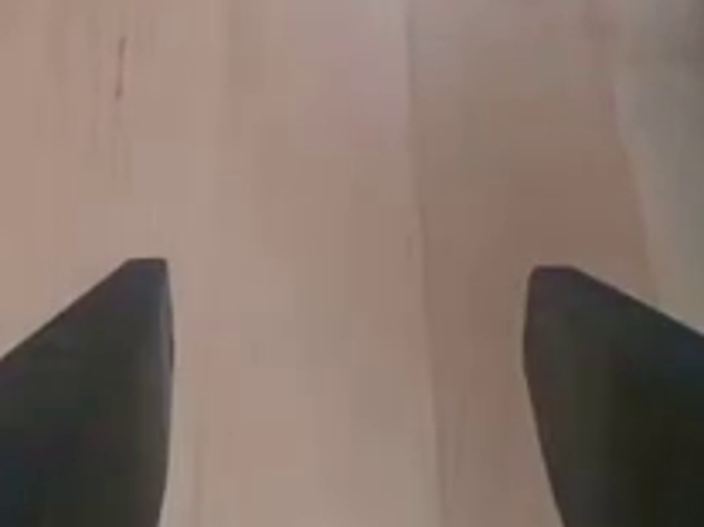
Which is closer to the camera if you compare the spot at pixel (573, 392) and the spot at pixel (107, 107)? spot at pixel (573, 392)
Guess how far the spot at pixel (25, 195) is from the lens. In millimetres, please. 260
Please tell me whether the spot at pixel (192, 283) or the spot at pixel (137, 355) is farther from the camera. spot at pixel (192, 283)
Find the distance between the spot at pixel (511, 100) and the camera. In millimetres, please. 273
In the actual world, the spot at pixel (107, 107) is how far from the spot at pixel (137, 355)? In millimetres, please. 201
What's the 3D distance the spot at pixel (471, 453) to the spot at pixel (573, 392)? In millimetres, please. 126
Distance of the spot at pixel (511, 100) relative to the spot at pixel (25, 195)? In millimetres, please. 120
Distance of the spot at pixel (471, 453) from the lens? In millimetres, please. 222
